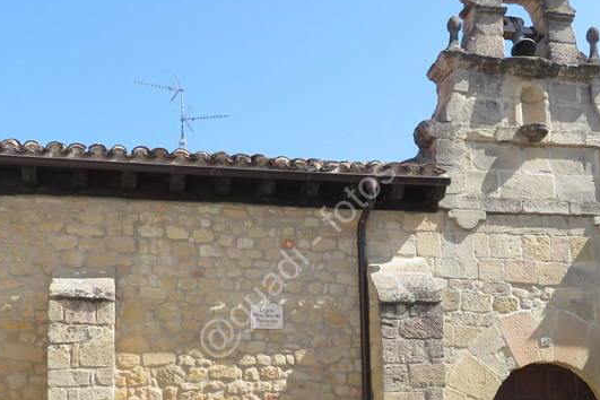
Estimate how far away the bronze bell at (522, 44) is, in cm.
906.2
